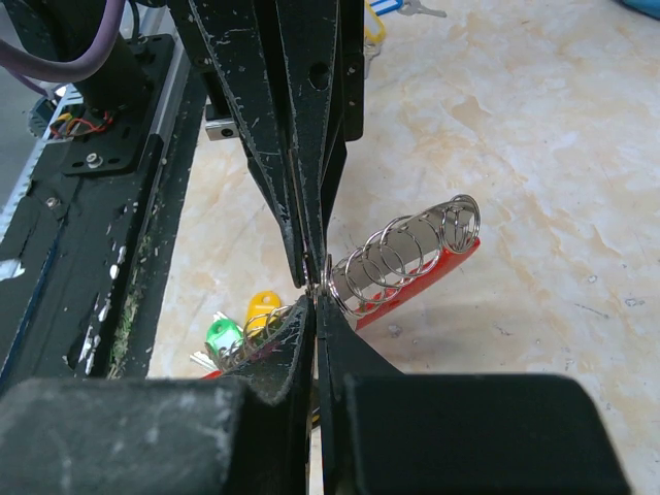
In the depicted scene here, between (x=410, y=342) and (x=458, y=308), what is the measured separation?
0.125 feet

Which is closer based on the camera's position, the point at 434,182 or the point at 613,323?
the point at 613,323

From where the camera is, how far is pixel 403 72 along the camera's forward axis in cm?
37.6

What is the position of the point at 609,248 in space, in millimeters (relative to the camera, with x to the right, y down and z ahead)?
(184, -2, 262)

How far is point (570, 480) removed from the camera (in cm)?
3.4

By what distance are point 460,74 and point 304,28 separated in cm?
27.8

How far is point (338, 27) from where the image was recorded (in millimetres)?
134

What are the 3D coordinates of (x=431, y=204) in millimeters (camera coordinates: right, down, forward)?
(75, -34, 299)

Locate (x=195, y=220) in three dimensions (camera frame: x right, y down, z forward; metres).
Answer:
(-0.108, -0.025, 0.324)

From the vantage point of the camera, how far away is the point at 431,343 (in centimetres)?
24.8

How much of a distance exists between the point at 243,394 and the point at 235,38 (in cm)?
13.1

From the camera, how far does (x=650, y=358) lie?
22.6 cm

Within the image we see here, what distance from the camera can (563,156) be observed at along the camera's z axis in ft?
1.00

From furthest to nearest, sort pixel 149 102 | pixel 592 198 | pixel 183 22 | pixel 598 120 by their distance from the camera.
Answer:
pixel 149 102 → pixel 598 120 → pixel 592 198 → pixel 183 22

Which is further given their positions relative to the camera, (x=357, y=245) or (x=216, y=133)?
(x=357, y=245)

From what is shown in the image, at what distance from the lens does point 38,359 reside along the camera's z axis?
28.0 cm

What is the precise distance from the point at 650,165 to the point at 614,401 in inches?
6.98

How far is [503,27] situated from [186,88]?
332 mm

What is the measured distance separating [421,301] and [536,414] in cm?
23.1

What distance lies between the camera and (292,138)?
0.494 ft

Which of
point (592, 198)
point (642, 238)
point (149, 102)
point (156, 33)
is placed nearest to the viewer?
point (642, 238)

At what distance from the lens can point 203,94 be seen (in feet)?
1.39

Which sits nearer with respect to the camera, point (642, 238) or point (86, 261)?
point (642, 238)
